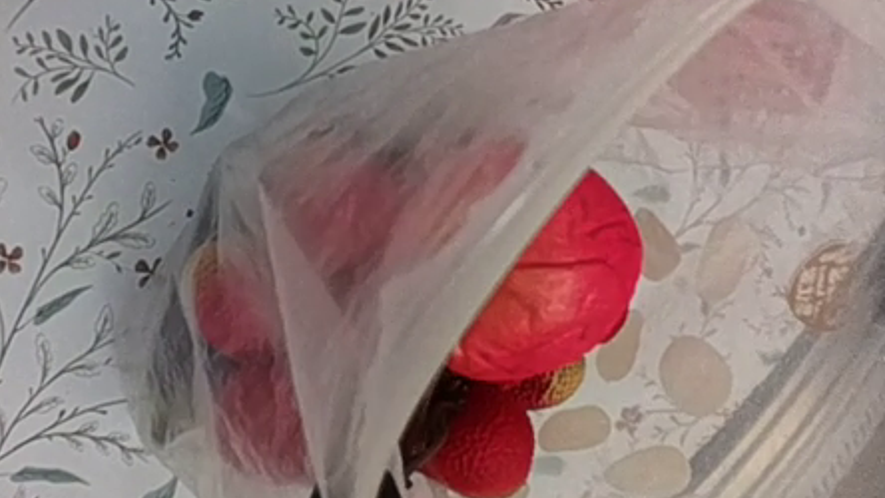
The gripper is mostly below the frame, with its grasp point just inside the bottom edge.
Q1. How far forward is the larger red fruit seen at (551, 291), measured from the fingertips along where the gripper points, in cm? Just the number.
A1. 5.9

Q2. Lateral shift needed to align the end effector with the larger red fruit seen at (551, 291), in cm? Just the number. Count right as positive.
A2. 4.5

